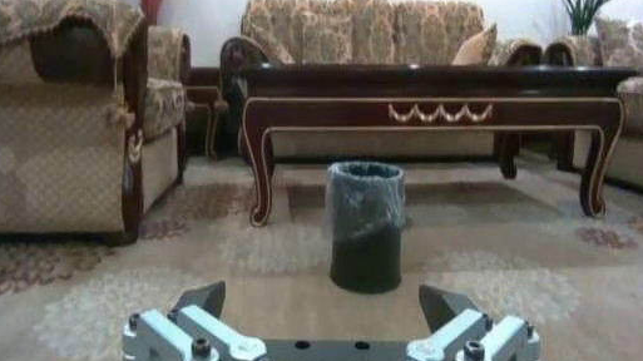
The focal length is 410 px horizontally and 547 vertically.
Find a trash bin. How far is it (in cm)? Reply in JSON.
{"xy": [365, 193], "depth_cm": 115.4}
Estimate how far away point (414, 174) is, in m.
2.542
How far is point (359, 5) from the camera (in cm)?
337.2
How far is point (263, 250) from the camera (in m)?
1.475
